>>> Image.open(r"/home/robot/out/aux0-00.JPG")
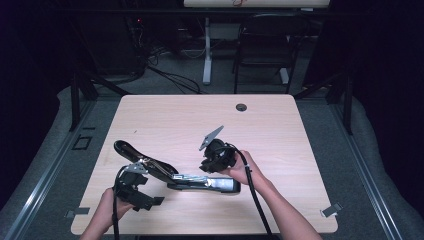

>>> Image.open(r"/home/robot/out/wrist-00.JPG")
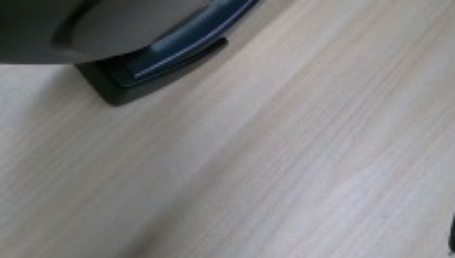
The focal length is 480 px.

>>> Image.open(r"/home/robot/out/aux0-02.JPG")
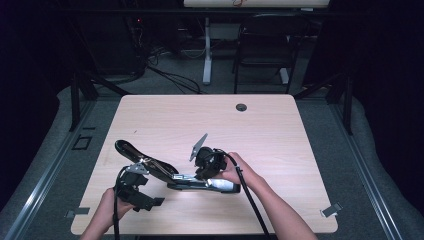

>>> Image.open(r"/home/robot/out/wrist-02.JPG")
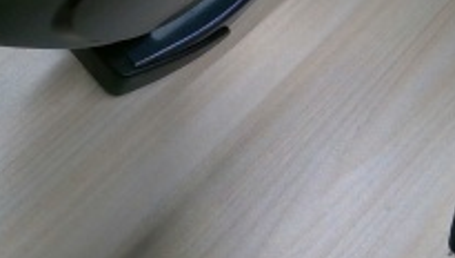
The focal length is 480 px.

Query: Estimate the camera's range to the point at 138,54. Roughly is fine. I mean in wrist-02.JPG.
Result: It's 16 cm away.
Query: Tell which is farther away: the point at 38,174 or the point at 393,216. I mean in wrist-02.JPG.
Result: That would be the point at 393,216.
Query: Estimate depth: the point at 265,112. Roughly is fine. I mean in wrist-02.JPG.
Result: 18 cm from the camera.
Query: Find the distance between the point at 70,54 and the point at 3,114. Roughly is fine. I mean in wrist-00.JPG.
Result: Roughly 7 cm.
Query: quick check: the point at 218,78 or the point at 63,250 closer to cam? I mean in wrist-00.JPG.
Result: Pretty sure it's the point at 63,250.
